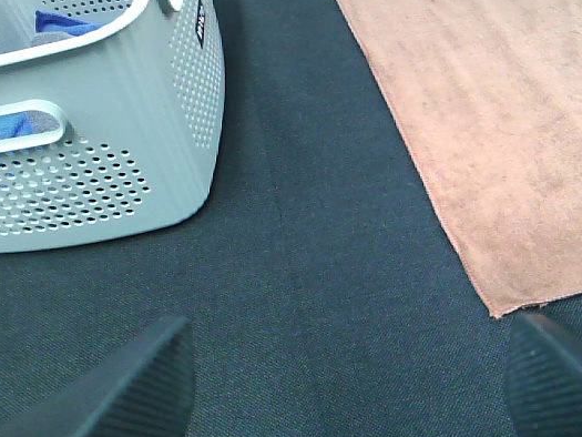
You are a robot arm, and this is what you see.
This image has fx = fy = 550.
sideways alignment to the towel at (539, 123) (centimetres; use signs: + is right) ... 18
required lateral move for the basket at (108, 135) ... left
approach-axis distance from the jaw tips to the basket (centimetres) ... 26
the towel forward offset from the jaw tips along the gripper's axis (centimetres) ... 40
